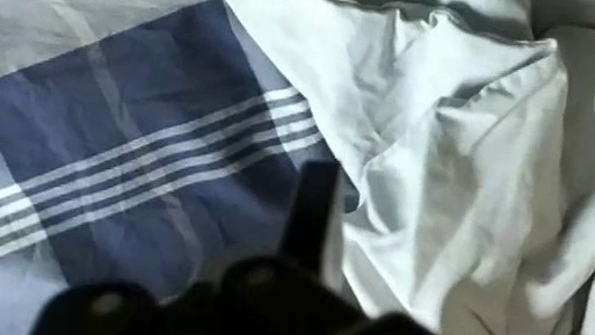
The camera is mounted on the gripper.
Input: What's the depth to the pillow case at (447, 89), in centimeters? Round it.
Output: approximately 41 centimeters
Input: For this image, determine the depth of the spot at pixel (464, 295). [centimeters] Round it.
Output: approximately 39 centimeters
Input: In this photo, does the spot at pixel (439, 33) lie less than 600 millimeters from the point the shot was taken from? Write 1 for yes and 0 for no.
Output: 1
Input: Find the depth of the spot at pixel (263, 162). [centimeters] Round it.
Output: approximately 50 centimeters
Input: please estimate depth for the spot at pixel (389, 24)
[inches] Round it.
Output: approximately 16 inches
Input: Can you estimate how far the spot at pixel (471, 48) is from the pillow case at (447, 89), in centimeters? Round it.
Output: approximately 3 centimeters
